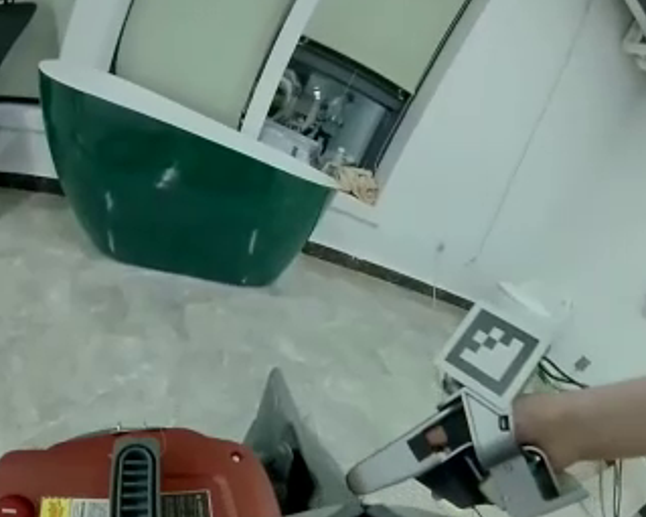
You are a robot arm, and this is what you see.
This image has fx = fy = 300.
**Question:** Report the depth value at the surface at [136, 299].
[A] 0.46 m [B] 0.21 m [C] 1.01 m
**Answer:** C

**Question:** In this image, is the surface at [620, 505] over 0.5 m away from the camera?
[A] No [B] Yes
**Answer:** B

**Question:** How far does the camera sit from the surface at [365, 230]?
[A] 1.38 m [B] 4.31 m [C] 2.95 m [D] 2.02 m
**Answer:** D

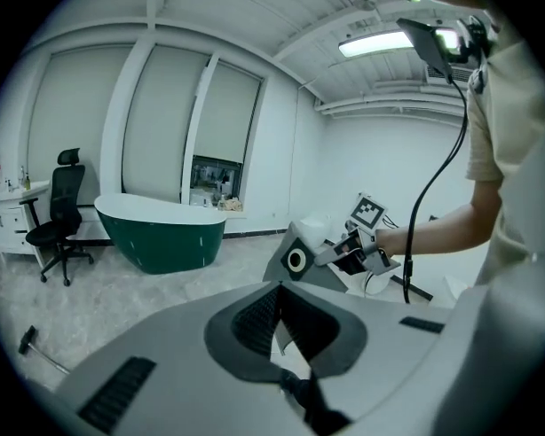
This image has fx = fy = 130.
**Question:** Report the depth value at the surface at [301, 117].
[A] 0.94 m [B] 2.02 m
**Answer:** B

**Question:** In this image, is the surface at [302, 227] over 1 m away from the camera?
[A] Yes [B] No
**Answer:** A

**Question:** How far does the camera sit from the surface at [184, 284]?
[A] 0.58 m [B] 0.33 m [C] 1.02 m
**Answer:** C

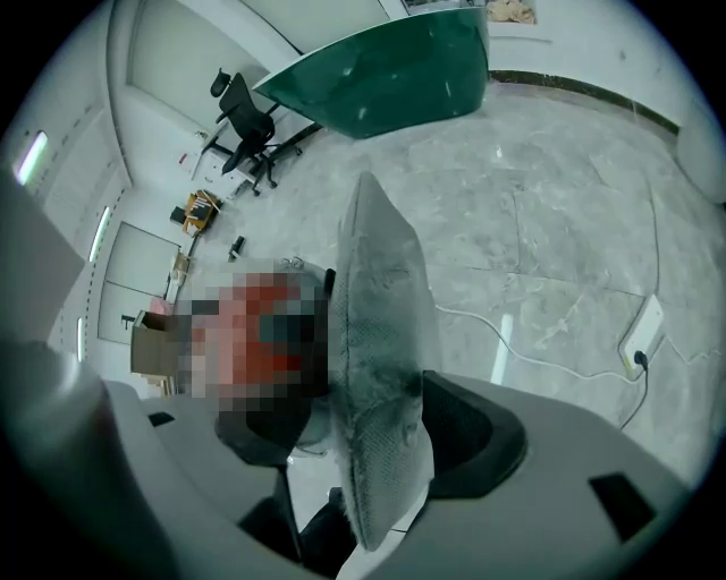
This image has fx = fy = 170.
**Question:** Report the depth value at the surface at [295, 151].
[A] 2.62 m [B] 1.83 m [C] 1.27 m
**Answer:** C

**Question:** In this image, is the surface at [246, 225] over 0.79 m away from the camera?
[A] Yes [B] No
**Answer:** A

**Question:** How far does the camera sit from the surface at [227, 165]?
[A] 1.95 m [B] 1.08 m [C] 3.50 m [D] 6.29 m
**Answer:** B

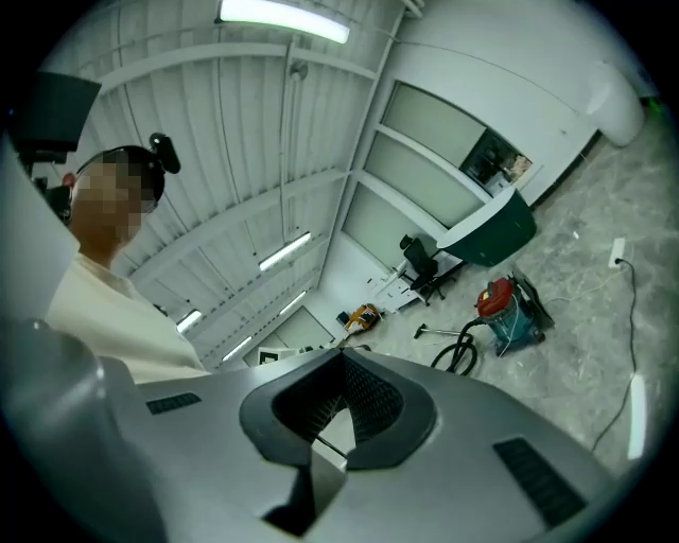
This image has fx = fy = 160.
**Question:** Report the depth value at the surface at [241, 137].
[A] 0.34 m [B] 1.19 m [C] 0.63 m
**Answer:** B

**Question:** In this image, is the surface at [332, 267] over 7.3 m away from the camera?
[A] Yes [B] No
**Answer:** B

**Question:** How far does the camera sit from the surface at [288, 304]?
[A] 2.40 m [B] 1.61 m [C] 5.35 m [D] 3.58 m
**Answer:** C

